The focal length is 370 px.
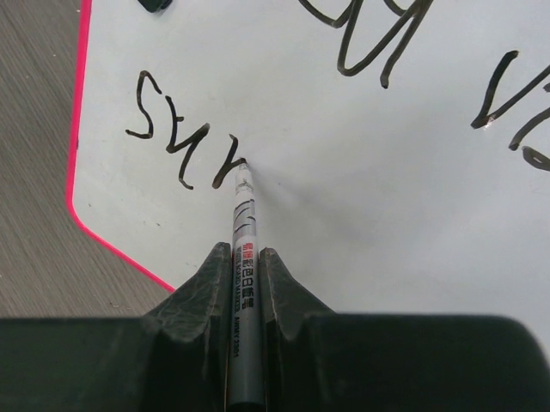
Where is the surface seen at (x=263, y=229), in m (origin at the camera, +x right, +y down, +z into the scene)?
(-0.007, 0.014, 0.217)

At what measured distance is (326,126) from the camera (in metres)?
0.17

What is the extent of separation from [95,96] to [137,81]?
0.114 ft

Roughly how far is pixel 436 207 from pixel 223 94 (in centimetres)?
11.3

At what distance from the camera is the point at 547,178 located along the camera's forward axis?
0.15 meters

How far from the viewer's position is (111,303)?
29.8 cm

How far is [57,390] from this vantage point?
0.03 meters

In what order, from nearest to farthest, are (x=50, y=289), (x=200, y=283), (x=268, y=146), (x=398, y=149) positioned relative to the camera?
1. (x=200, y=283)
2. (x=398, y=149)
3. (x=268, y=146)
4. (x=50, y=289)

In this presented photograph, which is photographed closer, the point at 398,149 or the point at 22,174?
the point at 398,149

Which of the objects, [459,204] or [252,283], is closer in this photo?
[252,283]

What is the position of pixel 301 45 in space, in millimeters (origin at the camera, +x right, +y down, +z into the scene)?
(11, -67, 157)

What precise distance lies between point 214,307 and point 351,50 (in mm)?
117

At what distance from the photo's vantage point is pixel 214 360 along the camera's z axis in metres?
0.07

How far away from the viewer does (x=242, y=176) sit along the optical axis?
185 millimetres

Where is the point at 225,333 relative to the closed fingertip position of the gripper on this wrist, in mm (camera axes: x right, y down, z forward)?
(-2, 14, -52)

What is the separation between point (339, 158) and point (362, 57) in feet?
0.15

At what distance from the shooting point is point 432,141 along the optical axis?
15.8 cm

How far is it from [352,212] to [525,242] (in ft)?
0.24

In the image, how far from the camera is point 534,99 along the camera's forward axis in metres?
0.14

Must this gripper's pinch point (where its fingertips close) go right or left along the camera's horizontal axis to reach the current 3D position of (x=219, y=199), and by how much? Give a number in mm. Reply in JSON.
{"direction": "left", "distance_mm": 21}

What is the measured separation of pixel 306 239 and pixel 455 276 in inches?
3.01

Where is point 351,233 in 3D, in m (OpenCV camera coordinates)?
(0.039, 0.015, 0.196)

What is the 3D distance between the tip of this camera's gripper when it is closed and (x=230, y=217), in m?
0.07

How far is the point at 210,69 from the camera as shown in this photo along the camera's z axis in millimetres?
177

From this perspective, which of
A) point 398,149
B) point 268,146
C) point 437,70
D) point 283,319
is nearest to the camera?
point 283,319

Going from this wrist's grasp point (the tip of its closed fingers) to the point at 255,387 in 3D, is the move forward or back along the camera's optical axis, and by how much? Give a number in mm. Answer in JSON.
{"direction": "back", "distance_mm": 63}
